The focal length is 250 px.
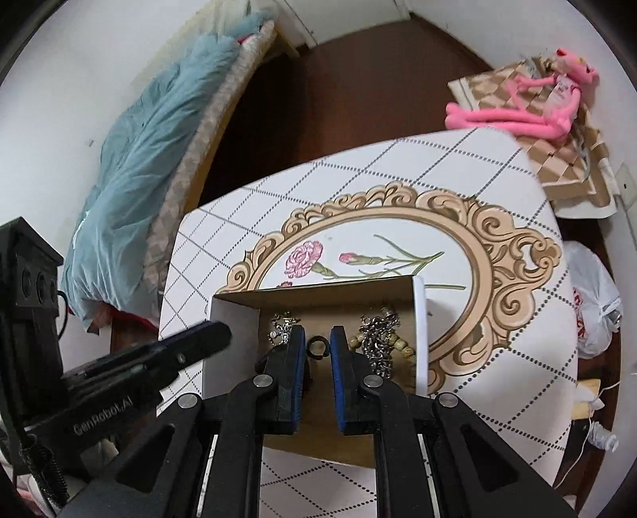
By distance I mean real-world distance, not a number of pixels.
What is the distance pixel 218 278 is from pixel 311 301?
0.574 feet

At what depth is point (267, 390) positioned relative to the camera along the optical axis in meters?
0.074

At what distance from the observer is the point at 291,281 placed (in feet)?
0.860

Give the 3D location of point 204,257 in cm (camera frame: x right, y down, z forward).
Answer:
(-17.6, -2.1, 35.5)

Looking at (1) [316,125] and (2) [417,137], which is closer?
(2) [417,137]

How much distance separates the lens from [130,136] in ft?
3.869

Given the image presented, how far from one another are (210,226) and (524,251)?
1.369 ft

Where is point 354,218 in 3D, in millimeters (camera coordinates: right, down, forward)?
(39, -54, 249)

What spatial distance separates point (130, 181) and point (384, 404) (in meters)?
0.650

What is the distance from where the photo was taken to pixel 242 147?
126.8cm

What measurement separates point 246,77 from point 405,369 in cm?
121.4

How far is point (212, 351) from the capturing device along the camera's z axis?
0.136 m

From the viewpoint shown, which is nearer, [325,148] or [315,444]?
[315,444]

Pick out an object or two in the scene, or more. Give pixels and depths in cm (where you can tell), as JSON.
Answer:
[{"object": "white bag", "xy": [593, 303]}, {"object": "pink plush toy", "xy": [518, 112]}, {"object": "beaded bracelet", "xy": [398, 343]}, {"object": "black ring", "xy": [317, 346]}, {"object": "open cardboard box", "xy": [235, 315], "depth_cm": 23.2}, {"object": "table", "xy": [498, 167], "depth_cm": 18.4}]

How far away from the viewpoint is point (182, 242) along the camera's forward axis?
404 millimetres

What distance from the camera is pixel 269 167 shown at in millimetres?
1082

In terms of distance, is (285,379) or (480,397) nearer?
(285,379)

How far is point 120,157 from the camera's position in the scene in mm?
1094
